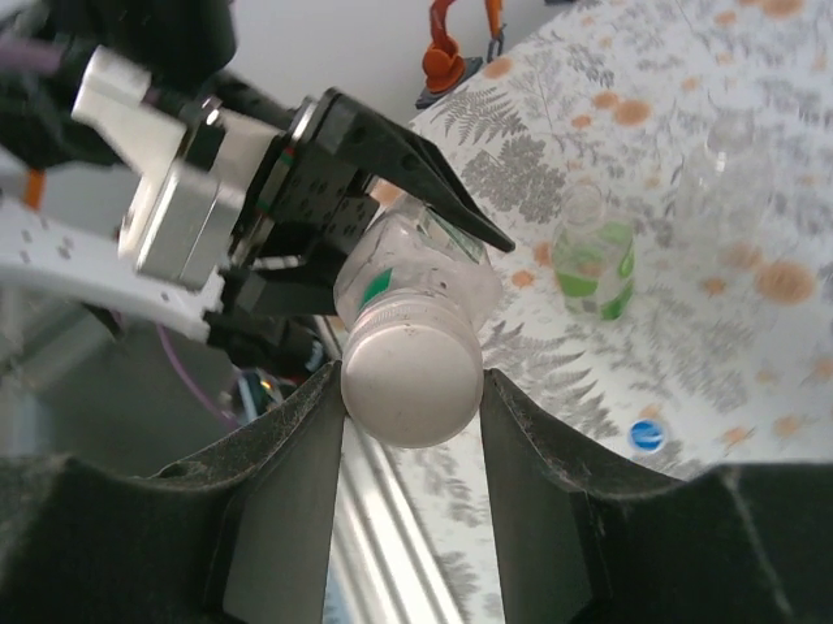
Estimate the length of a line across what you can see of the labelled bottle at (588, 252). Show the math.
True size: about 6.5 cm
Endpoints: (552, 252), (634, 252)
Size in pixels = 634 - 552 = 82 px
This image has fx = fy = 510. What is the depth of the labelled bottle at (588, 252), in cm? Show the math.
Distance from the camera = focal length * true size / size in pixels = 510 * 6.5 / 82 = 40.4 cm
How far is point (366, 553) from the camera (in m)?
0.068
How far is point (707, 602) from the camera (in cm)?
2.9
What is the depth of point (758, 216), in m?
0.468
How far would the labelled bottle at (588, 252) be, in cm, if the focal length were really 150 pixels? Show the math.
Distance from the camera = focal length * true size / size in pixels = 150 * 6.5 / 82 = 11.9 cm
